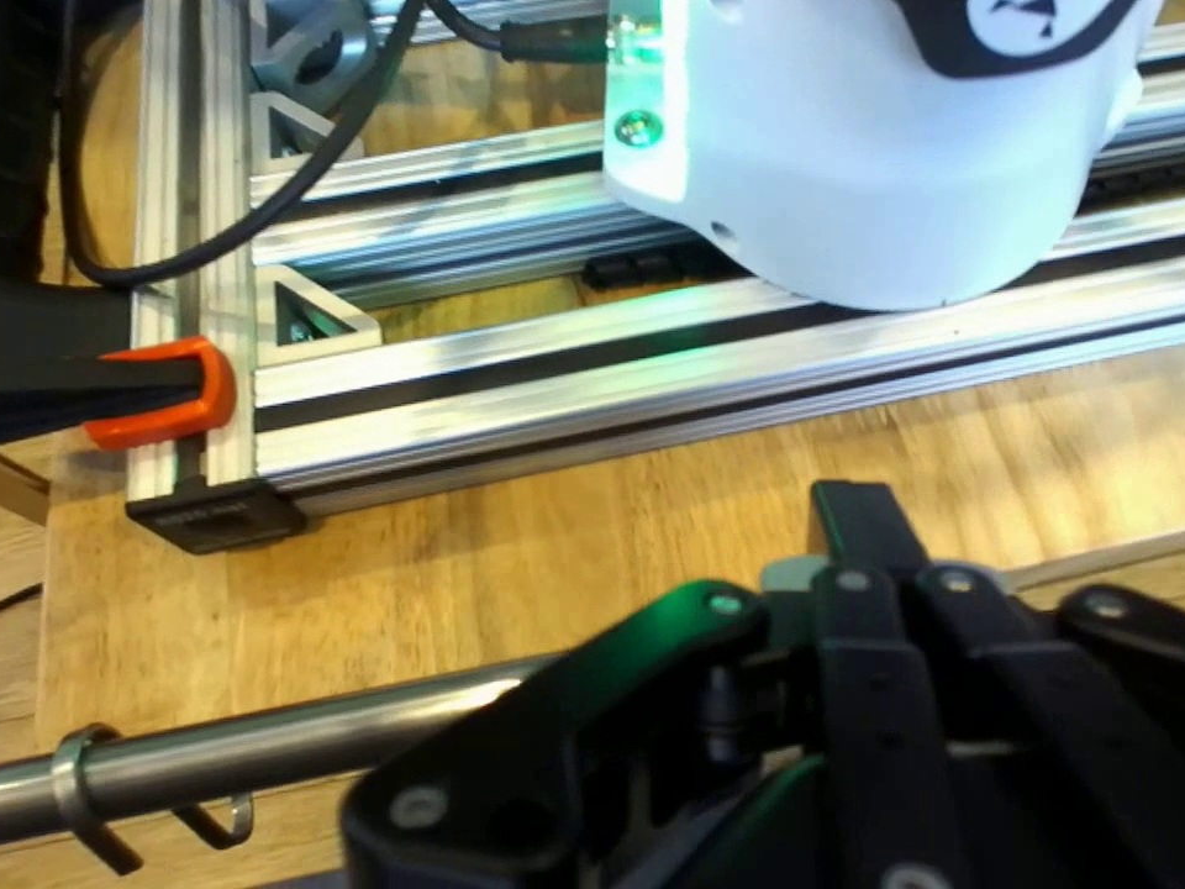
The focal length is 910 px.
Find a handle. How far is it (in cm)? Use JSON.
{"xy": [257, 729], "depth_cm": 18.4}
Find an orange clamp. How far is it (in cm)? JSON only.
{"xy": [177, 394], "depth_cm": 26.3}
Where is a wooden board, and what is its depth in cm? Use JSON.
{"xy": [480, 568], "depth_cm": 28.8}
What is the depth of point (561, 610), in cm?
28.3
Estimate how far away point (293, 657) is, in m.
0.277
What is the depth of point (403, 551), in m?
0.290
